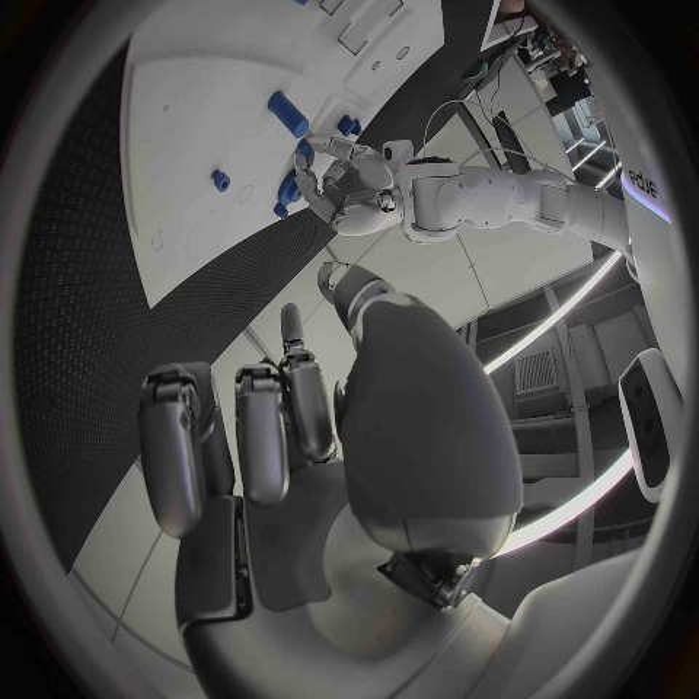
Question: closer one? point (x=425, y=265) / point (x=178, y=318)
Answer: point (x=178, y=318)

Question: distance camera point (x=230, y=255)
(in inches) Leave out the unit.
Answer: 12.0

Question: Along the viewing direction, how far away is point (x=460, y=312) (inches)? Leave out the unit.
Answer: 41.7

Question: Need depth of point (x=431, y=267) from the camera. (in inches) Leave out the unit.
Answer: 40.1

